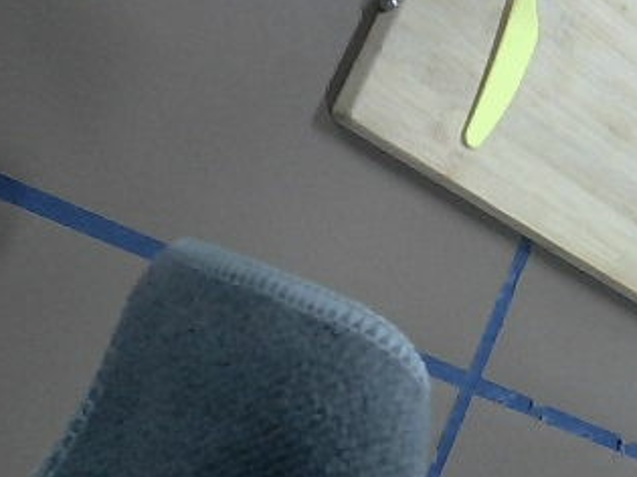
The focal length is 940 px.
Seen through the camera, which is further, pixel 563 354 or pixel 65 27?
pixel 563 354

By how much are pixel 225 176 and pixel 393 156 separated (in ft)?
0.298

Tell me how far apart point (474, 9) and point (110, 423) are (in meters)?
0.334

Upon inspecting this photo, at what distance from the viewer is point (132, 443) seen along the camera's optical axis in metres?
0.183

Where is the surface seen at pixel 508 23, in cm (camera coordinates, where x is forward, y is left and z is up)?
(46.9, -9.5, 10.8)

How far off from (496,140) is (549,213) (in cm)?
5.4

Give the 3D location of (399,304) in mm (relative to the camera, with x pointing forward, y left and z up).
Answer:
(483, -41, -34)

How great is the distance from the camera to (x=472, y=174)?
0.476 meters

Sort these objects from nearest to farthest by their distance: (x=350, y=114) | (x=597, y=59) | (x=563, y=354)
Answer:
(x=350, y=114), (x=597, y=59), (x=563, y=354)

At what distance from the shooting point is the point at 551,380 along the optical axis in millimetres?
540

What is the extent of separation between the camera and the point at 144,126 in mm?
407

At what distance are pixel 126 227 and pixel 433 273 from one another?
6.57 inches

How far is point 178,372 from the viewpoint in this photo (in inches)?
7.20

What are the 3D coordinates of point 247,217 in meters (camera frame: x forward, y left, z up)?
(0.436, 0.033, 0.010)

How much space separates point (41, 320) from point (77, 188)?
5.8 cm

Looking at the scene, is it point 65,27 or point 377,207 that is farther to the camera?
point 377,207

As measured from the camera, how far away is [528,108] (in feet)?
1.594

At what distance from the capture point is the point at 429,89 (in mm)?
455

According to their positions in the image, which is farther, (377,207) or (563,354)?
(563,354)

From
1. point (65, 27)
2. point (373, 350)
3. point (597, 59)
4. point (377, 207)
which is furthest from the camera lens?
point (597, 59)

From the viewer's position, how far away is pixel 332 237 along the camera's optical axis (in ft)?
1.508

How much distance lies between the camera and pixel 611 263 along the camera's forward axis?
0.531 meters

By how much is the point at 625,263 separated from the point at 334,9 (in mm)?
227
